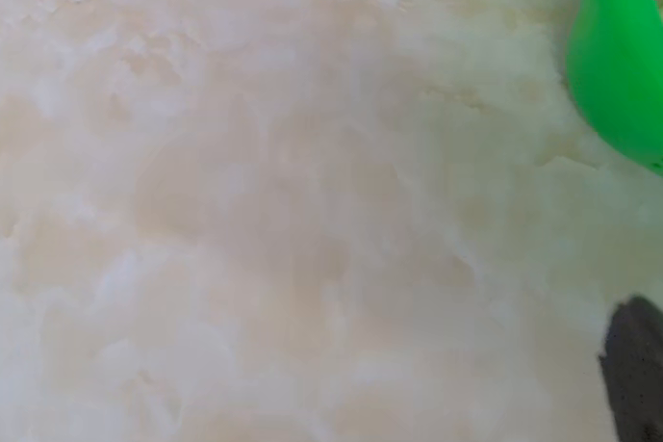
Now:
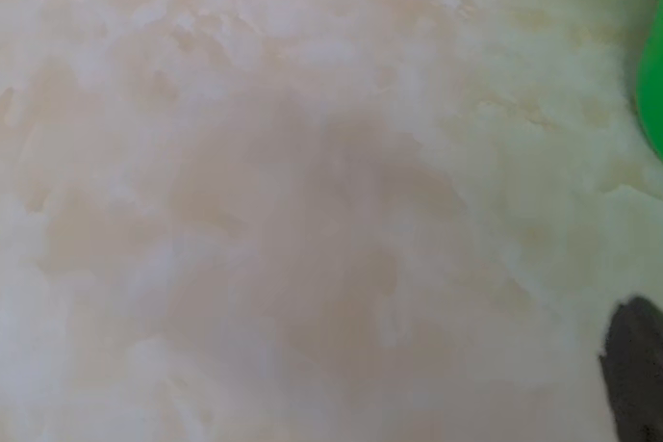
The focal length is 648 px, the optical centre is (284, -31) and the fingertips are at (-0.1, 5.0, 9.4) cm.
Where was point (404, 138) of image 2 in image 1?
[347, 133]
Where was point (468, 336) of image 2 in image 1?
[414, 311]
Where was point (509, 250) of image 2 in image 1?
[451, 228]
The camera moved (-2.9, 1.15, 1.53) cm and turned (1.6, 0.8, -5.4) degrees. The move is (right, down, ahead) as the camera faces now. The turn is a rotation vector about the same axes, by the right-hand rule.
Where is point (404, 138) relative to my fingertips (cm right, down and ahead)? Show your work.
Match in image 1: (347, 133)
Lens distortion: small
With the camera's turn undone = (347, 133) rotated by (-1.6, -0.8, 5.4) degrees = (322, 157)
Parallax in x = 322 - 404 = -82 px
Pixels from centre = 322 - 284 = 38 px
Depth = (focal length · move right - pixels from centre · move ahead) / parallax = (648 · (-2.9) - 38 · 1.53) / (-82) = (-1879.2 - 58.14) / (-82) = -1937.34 / (-82) = 23.6 cm
Right of the camera ≈ 4.4 cm
Down from the camera ≈ 5.8 cm
Offset = (right, down, depth) - fingertips = (4.4, 5.8, 23.6) - (-0.1, 5.0, 9.4) = (4.5, 0.8, 14.2) cm
Between the fingers? no
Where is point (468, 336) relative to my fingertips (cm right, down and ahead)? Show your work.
Match in image 1: (414, 311)
Lens distortion: small
With the camera's turn undone = (414, 311) rotated by (-1.6, -0.8, 5.4) degrees = (373, 344)
Parallax in x = 373 - 468 = -95 px
Pixels from centre = 373 - 284 = 89 px
Depth = (focal length · move right - pixels from centre · move ahead) / parallax = (648 · (-2.9) - 89 · 1.53) / (-95) = (-1879.2 - 136.17) / (-95) = -2015.37 / (-95) = 21.2 cm
Right of the camera ≈ 6.0 cm
Down from the camera ≈ 11.2 cm
Offset = (right, down, depth) - fingertips = (6.0, 11.2, 21.2) - (-0.1, 5.0, 9.4) = (6.1, 6.2, 11.8) cm
Between the fingers? no
